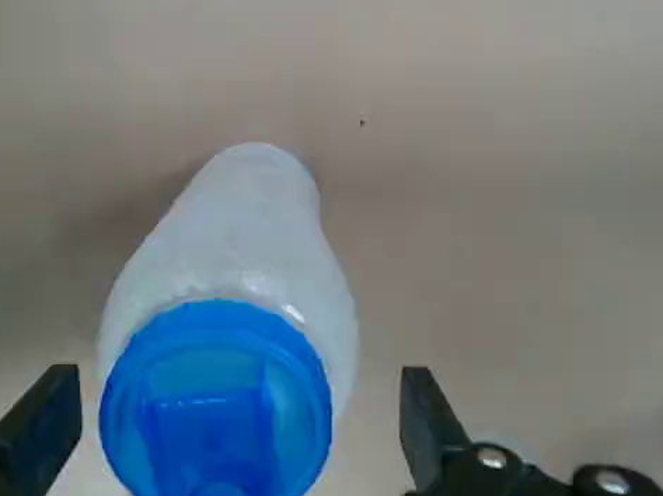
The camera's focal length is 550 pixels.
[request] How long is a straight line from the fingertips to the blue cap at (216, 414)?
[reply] 0.032 m from the fingertips.
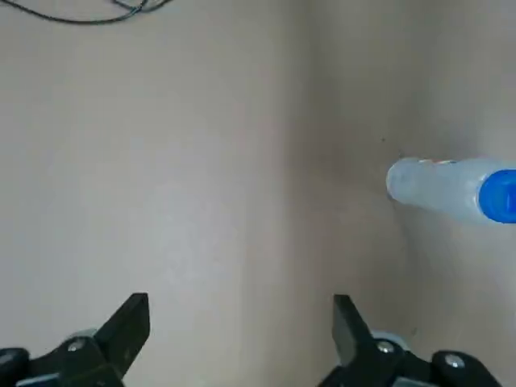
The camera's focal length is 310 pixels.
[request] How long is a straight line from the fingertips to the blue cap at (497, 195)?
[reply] 0.339 m from the fingertips.
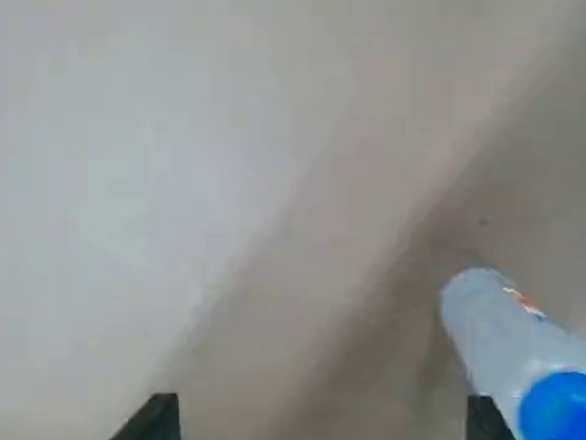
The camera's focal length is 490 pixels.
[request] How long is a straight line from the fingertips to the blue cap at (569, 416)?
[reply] 0.193 m from the fingertips.
